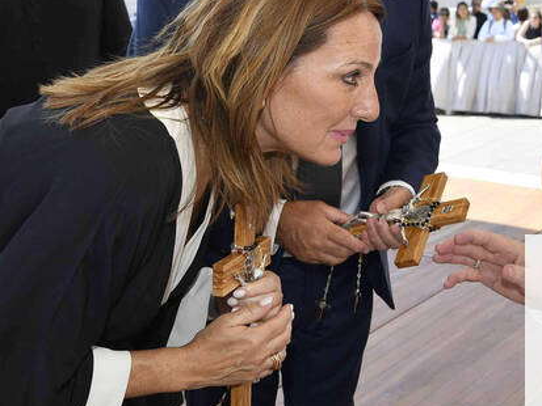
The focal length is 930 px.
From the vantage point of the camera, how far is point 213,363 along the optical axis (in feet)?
4.54

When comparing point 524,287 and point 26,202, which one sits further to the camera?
point 524,287

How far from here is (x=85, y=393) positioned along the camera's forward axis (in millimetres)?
1325

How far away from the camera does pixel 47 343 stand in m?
1.24

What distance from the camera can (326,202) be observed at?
6.63ft

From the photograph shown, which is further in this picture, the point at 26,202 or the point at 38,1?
the point at 38,1

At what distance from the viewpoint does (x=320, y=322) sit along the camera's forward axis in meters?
2.05

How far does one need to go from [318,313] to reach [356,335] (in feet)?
0.53

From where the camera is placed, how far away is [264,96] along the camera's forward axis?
1.36 metres

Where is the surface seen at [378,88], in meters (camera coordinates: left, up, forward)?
(-0.24, 0.26, 2.08)

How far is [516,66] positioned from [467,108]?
0.82m

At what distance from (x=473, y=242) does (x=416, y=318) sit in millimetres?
2235

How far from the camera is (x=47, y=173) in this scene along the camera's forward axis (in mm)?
1246

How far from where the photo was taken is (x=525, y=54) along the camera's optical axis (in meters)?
11.1

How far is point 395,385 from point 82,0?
1719 mm

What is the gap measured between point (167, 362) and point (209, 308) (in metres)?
0.21

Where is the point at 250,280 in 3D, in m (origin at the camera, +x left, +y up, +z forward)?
(0.03, -0.12, 1.41)

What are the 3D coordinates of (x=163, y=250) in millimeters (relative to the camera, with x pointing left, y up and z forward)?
(148, -67, 1338)

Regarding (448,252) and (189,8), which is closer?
(189,8)

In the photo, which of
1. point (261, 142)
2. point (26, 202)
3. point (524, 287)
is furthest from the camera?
point (524, 287)

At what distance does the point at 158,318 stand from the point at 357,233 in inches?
17.9

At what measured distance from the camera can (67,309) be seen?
4.02 ft

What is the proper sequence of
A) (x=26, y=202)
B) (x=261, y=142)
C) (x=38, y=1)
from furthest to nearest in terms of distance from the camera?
1. (x=38, y=1)
2. (x=261, y=142)
3. (x=26, y=202)
